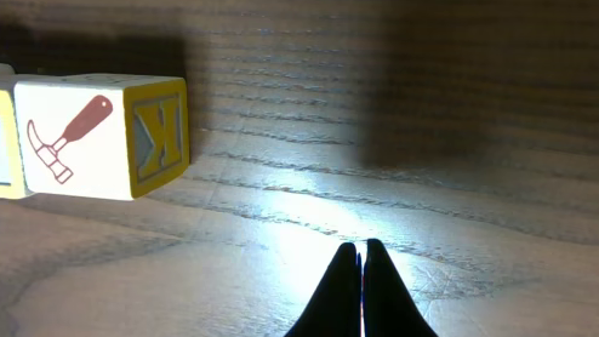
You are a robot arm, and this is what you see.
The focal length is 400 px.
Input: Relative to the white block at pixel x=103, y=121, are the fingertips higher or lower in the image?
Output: lower
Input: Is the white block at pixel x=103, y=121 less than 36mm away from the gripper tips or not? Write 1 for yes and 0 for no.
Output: 0
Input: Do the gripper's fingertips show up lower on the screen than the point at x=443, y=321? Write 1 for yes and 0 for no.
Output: 0
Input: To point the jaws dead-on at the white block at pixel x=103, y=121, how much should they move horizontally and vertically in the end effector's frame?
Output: left 62mm, up 33mm
